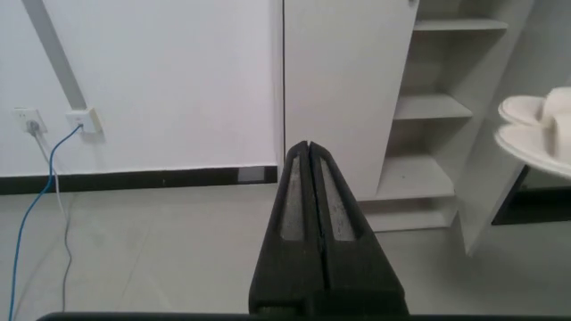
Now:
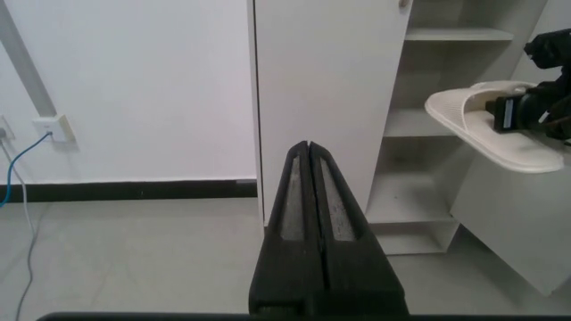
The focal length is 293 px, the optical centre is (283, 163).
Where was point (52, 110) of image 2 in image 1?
[83, 103]
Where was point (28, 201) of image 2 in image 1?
[60, 190]
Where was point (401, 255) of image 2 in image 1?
[408, 230]
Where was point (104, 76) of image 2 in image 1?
[133, 70]
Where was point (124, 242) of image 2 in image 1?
[152, 226]
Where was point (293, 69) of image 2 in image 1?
[317, 57]
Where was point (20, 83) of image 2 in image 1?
[55, 79]
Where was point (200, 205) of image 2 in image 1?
[219, 191]
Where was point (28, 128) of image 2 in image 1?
[62, 121]
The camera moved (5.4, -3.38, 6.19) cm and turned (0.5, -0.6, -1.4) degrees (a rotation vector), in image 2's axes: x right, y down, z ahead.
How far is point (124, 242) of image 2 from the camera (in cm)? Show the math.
In image 1: (152, 226)
Lens distortion: small
With the camera's turn undone = (152, 226) rotated by (-0.5, 0.6, 1.4) degrees = (154, 225)
Disparity in x = 154 − 124 = 30 px
Pixels from centre = 154 − 283 = -129 px
Depth = (focal length × move right − pixels from centre × move ahead) / disparity = (293 × 5.4 − (-129) × 6.19) / 30 = (1582.2 − (-798.51)) / 30 = 2380.71 / 30 = 79.4 cm
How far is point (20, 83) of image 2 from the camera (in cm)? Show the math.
In image 1: (55, 79)
Lens distortion: small
With the camera's turn undone = (55, 79) rotated by (-0.5, 0.6, 1.4) degrees = (63, 77)
Disparity in x = 63 − 20 = 43 px
Pixels from centre = 63 − 283 = -220 px
Depth = (focal length × move right − pixels from centre × move ahead) / disparity = (293 × 5.4 − (-220) × 6.19) / 43 = (1582.2 − (-1361.8)) / 43 = 2944 / 43 = 68.5 cm
